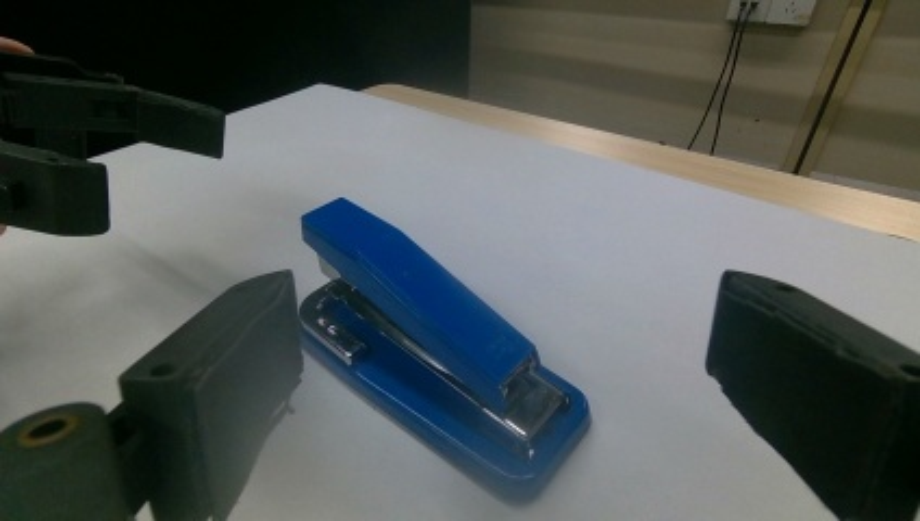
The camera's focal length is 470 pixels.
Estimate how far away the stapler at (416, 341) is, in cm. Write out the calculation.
True size ≈ 12.8 cm
Edge pixels: (322, 266), (563, 458)
Apparent size = √((563 − 322)² + (458 − 266)²) = 308 px
Depth = focal length × true size / apparent size = 470 × 12.8 / 308 = 19.5 cm
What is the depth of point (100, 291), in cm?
25.7
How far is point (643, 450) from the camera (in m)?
0.168
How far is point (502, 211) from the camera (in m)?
0.305
